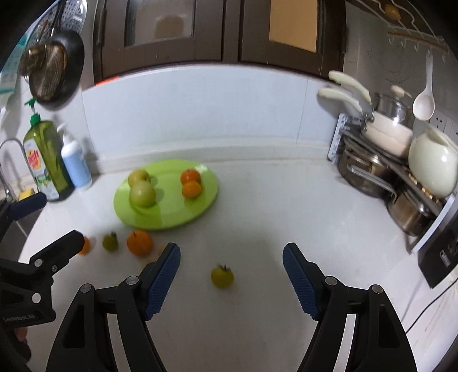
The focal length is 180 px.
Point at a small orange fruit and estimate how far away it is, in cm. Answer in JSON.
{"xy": [189, 174], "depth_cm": 34.5}
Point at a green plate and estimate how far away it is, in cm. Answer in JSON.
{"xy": [172, 211], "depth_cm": 30.9}
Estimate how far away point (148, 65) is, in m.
0.33
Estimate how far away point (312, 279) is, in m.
0.07
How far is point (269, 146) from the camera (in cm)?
46.5
